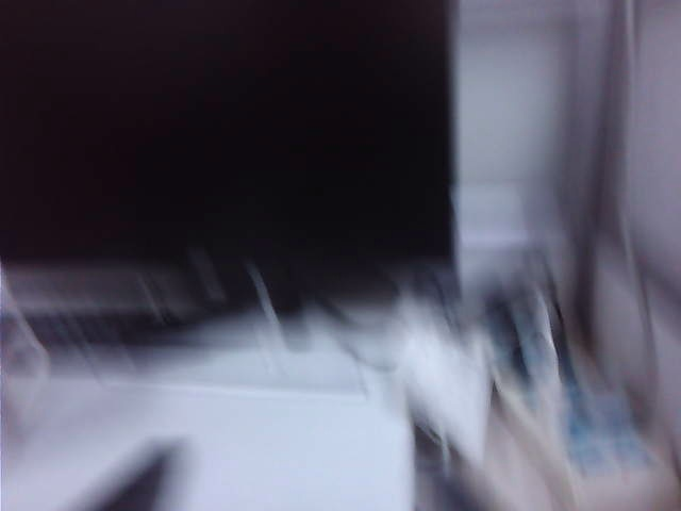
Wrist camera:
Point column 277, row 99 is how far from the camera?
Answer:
about 46.9 centimeters
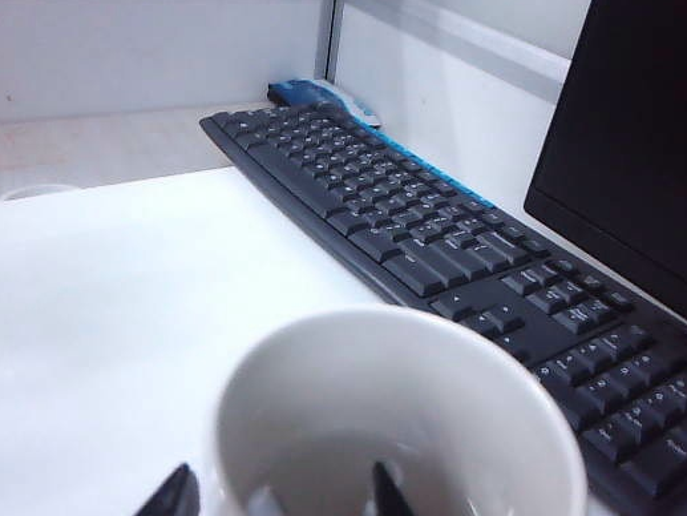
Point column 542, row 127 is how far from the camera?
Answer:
about 50.0 centimeters
